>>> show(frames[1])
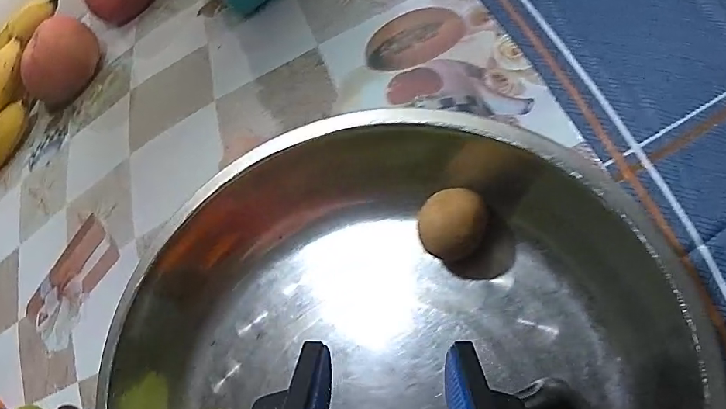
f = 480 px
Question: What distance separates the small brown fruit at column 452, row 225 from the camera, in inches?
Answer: 6.5 inches

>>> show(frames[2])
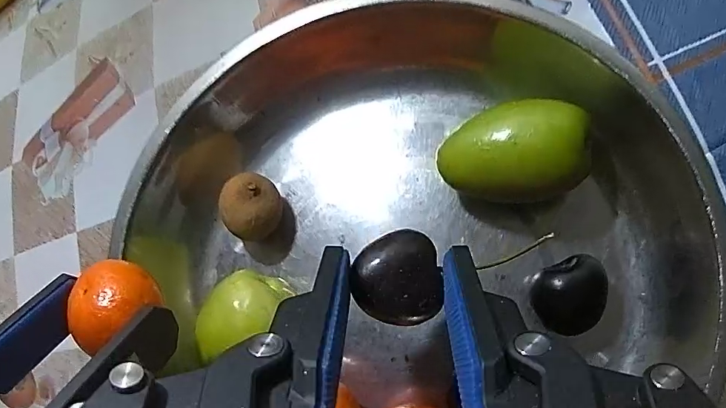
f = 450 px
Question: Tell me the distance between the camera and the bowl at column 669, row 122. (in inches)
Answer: 5.5 inches

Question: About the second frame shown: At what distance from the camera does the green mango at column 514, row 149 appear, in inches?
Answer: 5.7 inches

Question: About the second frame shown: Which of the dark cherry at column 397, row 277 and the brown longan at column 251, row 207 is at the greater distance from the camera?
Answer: the brown longan

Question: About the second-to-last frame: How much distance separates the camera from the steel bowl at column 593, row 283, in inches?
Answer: 6.1 inches

